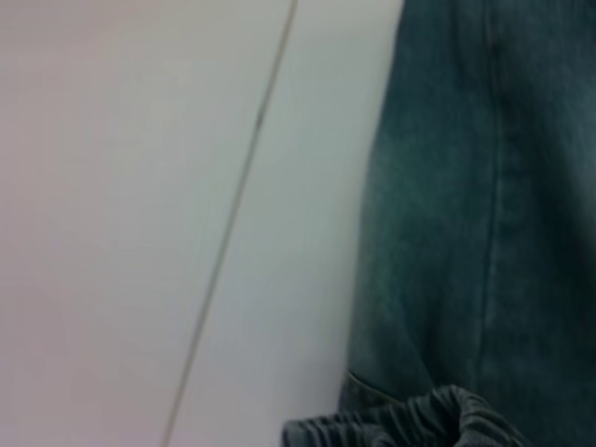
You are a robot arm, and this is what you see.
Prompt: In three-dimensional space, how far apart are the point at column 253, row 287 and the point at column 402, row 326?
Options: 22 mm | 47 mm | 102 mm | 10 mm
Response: 102 mm

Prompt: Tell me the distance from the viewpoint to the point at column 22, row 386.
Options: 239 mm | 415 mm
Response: 415 mm

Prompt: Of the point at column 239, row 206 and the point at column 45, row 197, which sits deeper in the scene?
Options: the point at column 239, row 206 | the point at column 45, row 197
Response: the point at column 45, row 197

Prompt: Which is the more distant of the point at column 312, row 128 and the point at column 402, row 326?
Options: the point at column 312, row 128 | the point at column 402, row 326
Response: the point at column 312, row 128

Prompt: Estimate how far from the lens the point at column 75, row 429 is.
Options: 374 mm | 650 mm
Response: 374 mm

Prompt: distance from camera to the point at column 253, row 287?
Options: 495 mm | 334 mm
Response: 334 mm

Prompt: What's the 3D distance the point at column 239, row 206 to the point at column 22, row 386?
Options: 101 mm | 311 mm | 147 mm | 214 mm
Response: 214 mm

